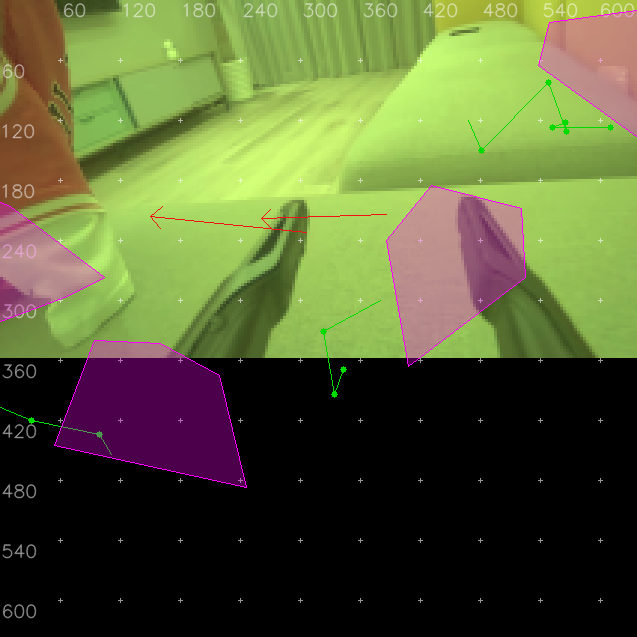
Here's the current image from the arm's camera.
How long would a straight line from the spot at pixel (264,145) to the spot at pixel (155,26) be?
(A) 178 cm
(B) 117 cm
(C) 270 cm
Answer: A
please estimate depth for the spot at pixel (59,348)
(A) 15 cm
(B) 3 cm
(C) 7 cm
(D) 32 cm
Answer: D
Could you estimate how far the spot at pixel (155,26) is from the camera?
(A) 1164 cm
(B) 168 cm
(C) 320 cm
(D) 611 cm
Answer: C
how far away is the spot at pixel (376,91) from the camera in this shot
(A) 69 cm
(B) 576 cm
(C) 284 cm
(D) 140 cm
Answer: C
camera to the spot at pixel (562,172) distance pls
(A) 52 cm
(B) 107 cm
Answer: A
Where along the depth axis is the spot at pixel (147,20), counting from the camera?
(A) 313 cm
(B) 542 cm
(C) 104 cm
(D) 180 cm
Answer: A
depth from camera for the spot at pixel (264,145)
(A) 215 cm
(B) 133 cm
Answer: A
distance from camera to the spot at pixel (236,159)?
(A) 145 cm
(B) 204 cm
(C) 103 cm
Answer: B
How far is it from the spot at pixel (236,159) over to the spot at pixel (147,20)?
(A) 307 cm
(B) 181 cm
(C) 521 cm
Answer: B
